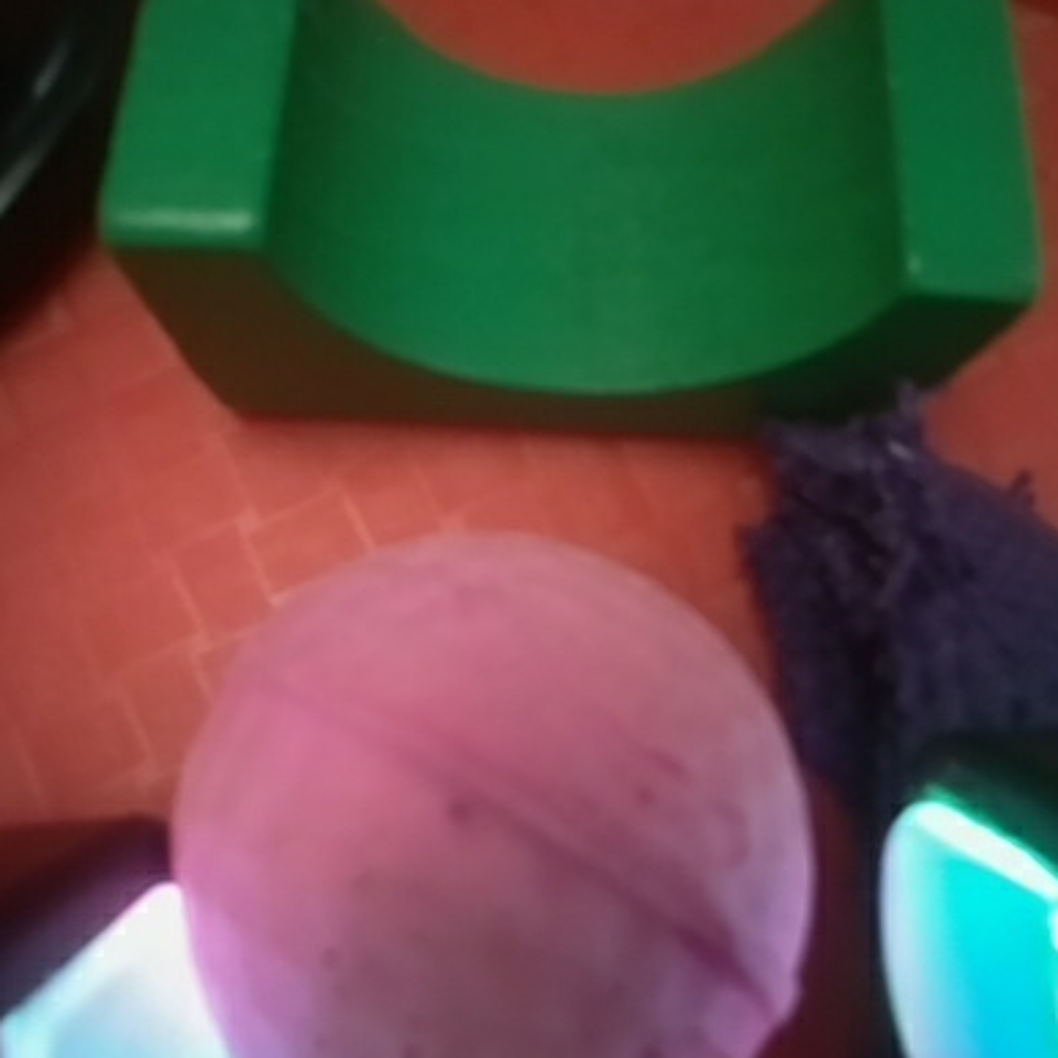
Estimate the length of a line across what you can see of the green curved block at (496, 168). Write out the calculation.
Real size ≈ 6.1 cm
Opposite edges: (110, 135), (1036, 215)
Size in pixels = √((1036 - 110)² + (215 - 135)²) = 929 px
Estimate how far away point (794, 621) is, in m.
0.076
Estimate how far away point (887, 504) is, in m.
0.069
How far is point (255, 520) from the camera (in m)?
0.082
